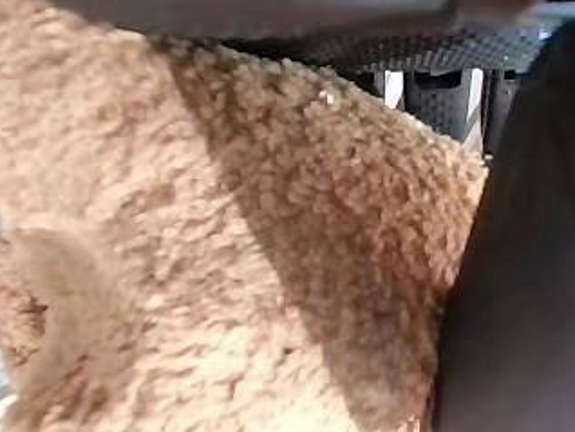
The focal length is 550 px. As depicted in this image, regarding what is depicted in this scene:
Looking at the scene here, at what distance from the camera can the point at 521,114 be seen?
0.059 m

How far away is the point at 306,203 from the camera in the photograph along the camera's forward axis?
7.2 centimetres

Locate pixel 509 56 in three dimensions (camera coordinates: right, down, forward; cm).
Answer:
(2.9, -2.1, 6.9)

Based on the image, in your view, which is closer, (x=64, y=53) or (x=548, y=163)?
(x=548, y=163)

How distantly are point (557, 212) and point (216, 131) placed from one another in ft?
0.142

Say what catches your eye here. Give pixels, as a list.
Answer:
- cloth [170, 304]

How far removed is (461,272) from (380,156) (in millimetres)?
19

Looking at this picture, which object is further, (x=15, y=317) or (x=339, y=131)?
(x=15, y=317)

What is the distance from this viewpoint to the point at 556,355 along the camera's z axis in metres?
0.061

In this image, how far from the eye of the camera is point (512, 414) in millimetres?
68

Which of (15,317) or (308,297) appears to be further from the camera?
(15,317)

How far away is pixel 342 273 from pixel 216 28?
3.4 centimetres

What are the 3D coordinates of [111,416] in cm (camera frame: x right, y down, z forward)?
(-2.2, 2.6, 7.4)

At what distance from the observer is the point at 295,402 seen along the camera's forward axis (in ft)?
0.233

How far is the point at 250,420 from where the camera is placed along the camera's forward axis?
71mm

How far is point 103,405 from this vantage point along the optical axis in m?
0.075

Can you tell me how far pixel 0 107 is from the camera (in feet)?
0.260
